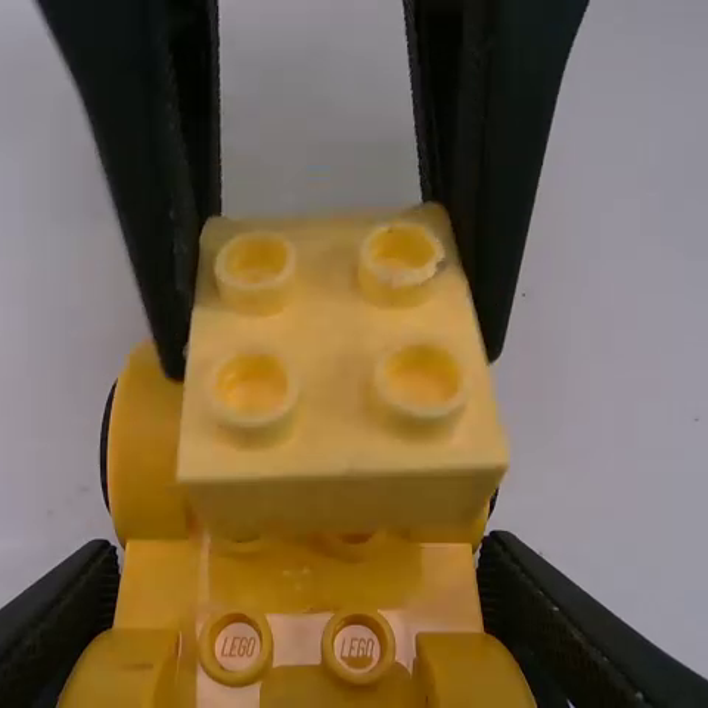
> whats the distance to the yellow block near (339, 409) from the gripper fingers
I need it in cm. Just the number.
5
